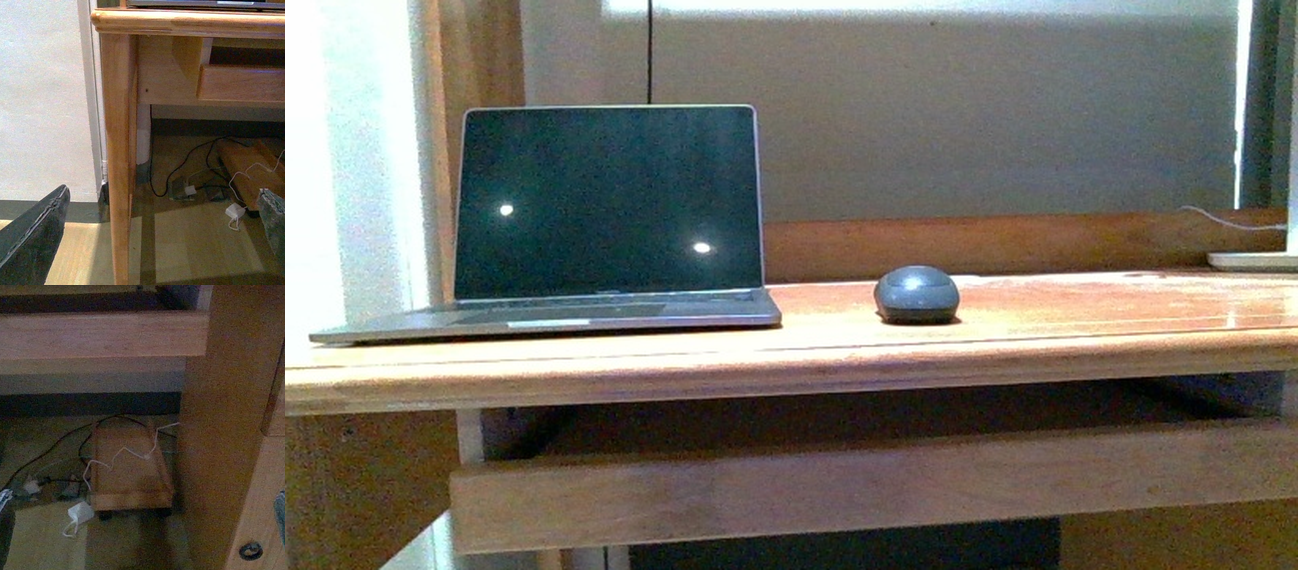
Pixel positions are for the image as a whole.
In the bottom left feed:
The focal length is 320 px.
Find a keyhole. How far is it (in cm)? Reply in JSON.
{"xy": [251, 550], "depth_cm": 56.0}
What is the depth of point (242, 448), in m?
0.508
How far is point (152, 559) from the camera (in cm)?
85.7
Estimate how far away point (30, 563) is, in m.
0.853
